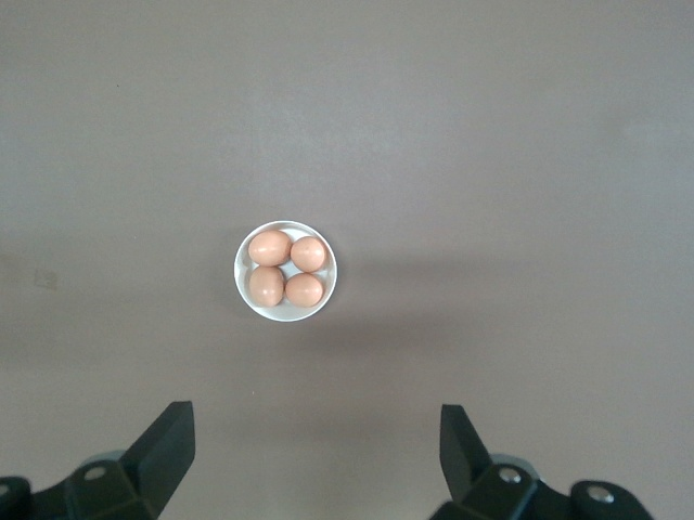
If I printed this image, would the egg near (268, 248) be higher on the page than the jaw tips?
yes
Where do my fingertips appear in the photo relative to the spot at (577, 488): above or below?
above
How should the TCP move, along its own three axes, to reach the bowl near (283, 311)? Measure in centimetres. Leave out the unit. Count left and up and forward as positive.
(6.5, -3.9, 33.6)
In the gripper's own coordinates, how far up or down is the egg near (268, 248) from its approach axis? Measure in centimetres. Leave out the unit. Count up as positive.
3.8
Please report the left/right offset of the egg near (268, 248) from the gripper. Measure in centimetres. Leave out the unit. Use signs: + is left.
7.9
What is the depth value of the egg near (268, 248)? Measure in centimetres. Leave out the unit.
47.8
